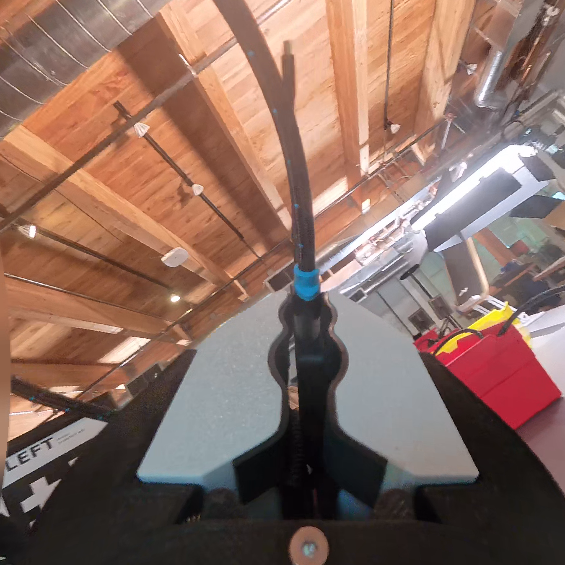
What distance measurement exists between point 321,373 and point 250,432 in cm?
5.1

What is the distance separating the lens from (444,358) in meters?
0.554

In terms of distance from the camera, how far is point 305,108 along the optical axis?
3.766m

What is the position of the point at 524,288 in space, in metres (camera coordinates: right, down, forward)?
(2.969, 0.111, 3.893)

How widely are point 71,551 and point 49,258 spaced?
13.120 ft

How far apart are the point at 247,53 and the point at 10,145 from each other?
268.4 centimetres

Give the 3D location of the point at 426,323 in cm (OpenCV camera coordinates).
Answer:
(212.8, 64.3, 471.6)

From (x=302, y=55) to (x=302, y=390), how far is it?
3740 millimetres

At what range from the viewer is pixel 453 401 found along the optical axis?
7.4cm

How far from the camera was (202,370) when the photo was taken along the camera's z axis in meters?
0.088

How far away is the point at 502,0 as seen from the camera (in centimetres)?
319.9

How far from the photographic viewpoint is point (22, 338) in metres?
4.049

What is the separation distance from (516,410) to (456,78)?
548.2 centimetres

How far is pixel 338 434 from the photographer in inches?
2.67

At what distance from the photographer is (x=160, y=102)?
2257mm

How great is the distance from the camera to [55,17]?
5.062ft

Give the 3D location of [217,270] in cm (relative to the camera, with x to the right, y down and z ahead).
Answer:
(-88.4, -11.0, 490.7)
